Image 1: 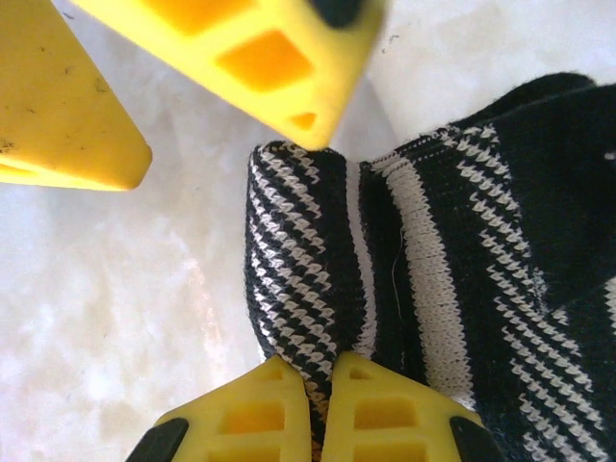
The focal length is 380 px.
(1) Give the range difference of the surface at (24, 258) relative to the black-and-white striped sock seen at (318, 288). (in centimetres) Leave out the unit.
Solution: 6
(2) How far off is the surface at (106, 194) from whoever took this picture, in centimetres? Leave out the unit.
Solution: 14
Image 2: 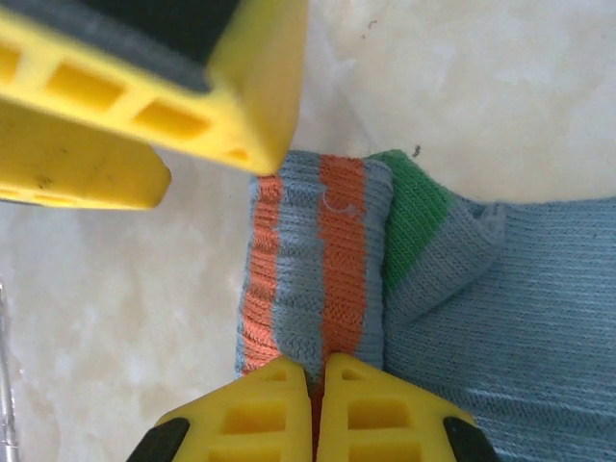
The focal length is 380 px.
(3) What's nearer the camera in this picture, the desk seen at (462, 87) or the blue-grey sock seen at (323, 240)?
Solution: blue-grey sock
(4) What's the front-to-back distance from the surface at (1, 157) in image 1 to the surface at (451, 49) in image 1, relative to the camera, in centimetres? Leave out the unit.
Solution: 4
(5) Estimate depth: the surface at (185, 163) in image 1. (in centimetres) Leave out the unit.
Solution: 14
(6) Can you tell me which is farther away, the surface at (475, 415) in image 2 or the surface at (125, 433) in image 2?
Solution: surface at (125, 433) in image 2
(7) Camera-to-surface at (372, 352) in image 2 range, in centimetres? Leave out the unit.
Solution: 10
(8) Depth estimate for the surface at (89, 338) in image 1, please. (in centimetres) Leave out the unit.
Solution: 13
